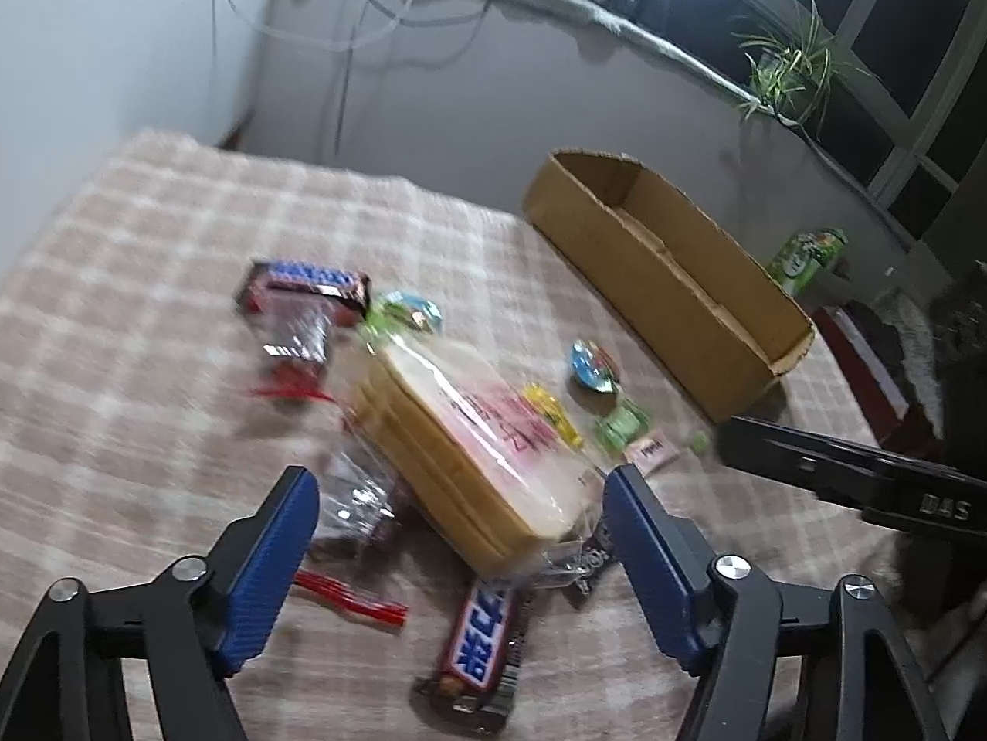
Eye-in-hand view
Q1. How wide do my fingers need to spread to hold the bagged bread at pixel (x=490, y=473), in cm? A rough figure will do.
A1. It's about 6 centimeters across.

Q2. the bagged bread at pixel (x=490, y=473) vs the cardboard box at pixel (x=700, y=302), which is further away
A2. The cardboard box, it's more distant.

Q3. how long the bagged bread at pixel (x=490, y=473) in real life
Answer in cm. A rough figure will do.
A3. Roughly 10 centimeters at its longest.

